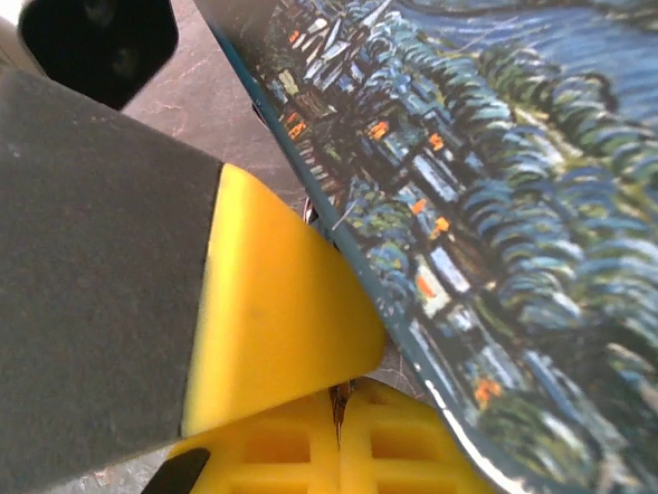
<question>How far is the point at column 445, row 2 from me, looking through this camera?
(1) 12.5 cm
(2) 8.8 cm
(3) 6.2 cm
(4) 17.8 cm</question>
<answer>(3)</answer>
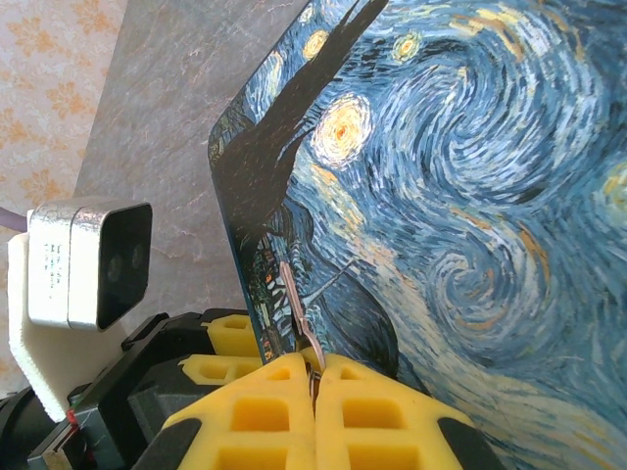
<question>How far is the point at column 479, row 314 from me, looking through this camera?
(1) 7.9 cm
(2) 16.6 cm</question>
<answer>(1)</answer>
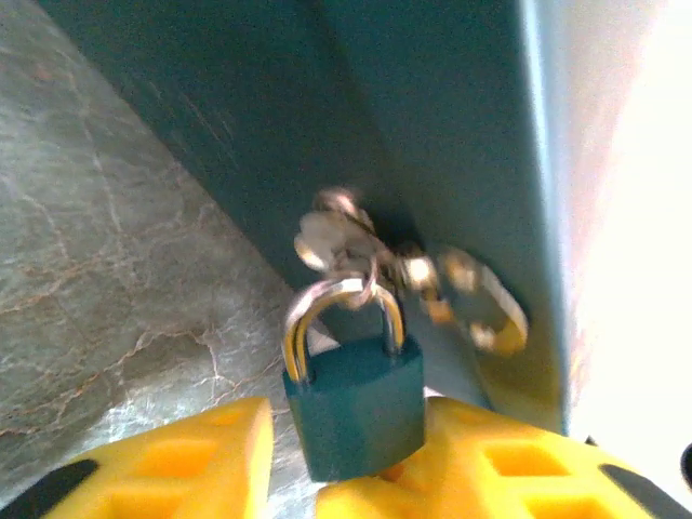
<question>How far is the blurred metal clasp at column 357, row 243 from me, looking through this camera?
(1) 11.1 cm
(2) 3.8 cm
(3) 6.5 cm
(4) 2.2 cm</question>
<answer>(3)</answer>
